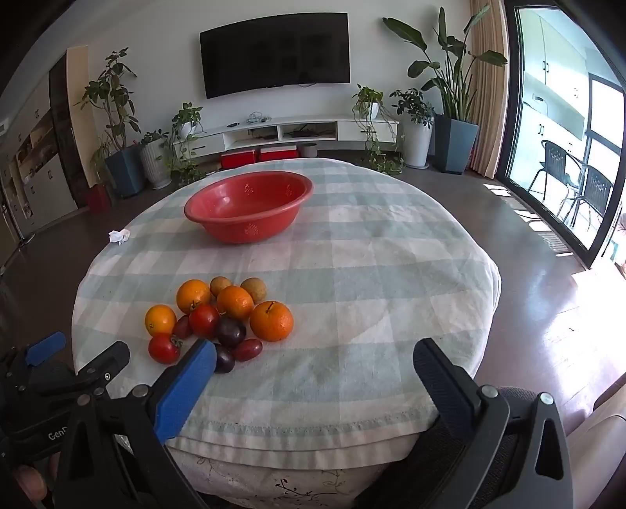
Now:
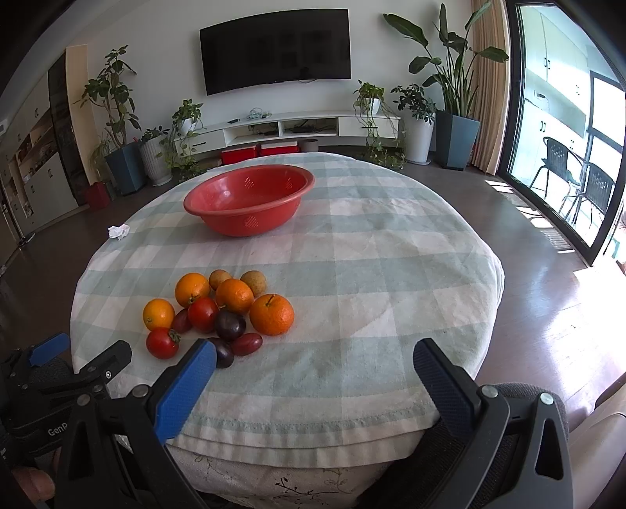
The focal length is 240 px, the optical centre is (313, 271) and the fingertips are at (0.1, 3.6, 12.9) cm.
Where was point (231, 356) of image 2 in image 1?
[231, 361]
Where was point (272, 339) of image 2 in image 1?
[271, 345]
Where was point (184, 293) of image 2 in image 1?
[185, 300]
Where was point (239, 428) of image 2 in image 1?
[240, 431]
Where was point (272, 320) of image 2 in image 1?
[272, 327]
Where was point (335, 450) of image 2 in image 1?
[333, 453]
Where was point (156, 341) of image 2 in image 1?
[158, 347]
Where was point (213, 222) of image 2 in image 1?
[213, 229]
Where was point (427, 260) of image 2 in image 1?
[424, 268]
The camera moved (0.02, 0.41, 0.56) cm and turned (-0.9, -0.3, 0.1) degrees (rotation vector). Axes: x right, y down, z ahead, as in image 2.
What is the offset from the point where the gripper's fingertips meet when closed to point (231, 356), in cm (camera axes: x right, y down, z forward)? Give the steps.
In image 1: (231, 361)
Lens distortion: small
Corrected for the turn = (231, 361) rotated by (0.9, 0.3, -0.1) degrees = (233, 357)
Parallax in x = 233 - 231 = 2 px, too small to triangulate
Depth ≈ 18.2 cm
Right of the camera ≈ -6.8 cm
Down from the camera ≈ 7.0 cm
Offset = (right, down, depth) - fingertips = (-6.8, 7.0, 18.2) - (0.1, 3.6, 12.9) = (-6.9, 3.4, 5.3) cm
Between the fingers? no
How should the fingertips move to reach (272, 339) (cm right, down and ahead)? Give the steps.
In image 1: (271, 345)
Lens distortion: small
Corrected for the turn = (271, 345) rotated by (0.9, 0.3, -0.1) degrees = (273, 341)
Parallax in y = 341 - 339 = 2 px, too small to triangulate
Depth ≈ 20.6 cm
Right of the camera ≈ -3.7 cm
Down from the camera ≈ 6.0 cm
Offset = (right, down, depth) - fingertips = (-3.7, 6.0, 20.6) - (0.1, 3.6, 12.9) = (-3.8, 2.4, 7.7) cm
Between the fingers? no
